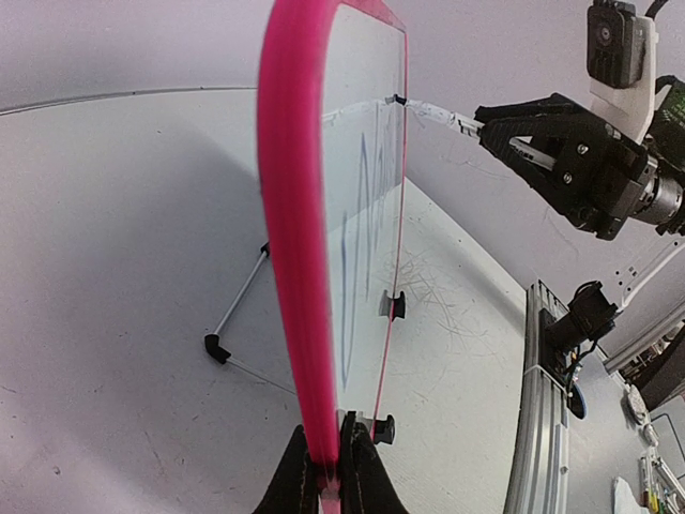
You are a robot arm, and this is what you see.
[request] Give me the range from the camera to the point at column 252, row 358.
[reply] Approx. 11.3 in
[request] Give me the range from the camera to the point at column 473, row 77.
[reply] Approx. 26.1 in
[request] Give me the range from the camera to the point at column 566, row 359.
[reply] Approx. 22.1 in
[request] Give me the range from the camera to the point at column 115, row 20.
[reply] Approx. 14.2 in
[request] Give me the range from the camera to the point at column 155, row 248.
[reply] Approx. 12.0 in
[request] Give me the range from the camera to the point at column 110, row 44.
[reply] Approx. 15.1 in
